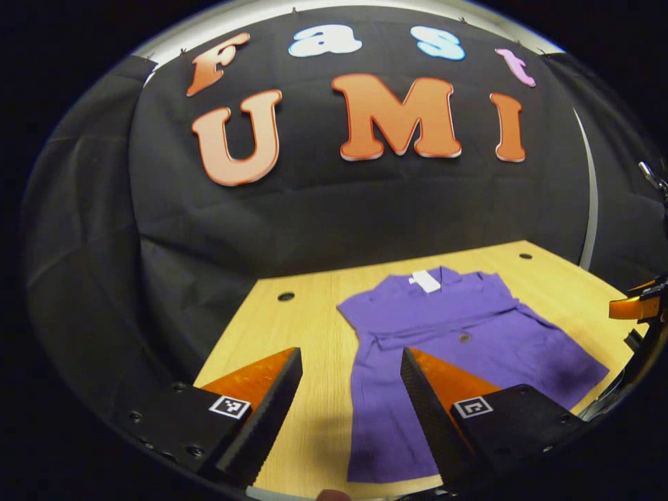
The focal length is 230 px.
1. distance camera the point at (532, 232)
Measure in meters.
About 0.740 meters
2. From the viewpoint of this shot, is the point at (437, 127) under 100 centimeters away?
Yes
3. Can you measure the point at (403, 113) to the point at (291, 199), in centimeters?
About 45.5 centimeters
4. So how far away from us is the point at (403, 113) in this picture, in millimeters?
About 507 millimeters
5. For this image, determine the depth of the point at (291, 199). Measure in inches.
About 26.4 inches
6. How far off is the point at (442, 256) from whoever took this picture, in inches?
About 30.2 inches
